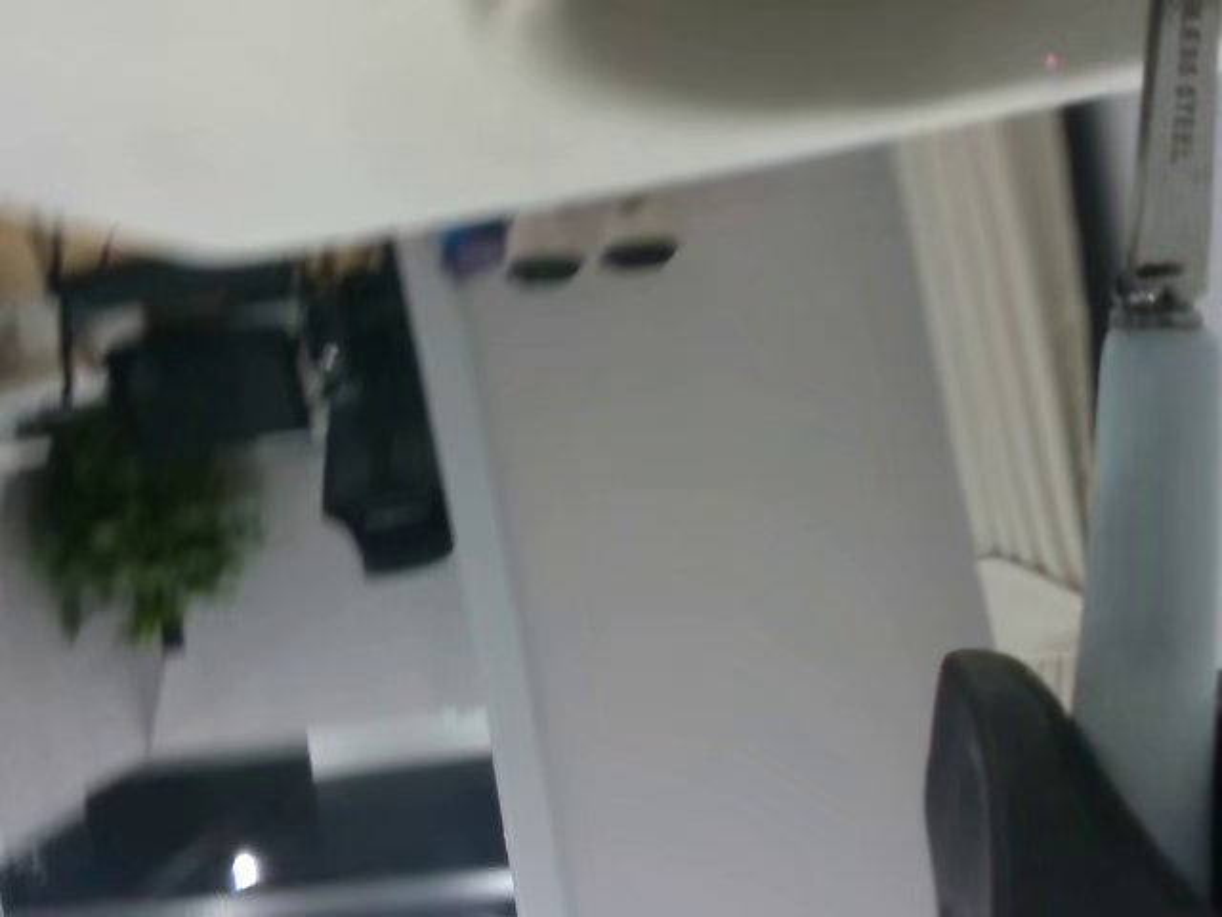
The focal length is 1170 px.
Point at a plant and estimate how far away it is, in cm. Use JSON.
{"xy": [138, 535], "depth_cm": 531.9}
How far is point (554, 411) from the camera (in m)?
1.624
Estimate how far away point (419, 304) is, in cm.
161.3
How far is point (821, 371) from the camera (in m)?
1.537
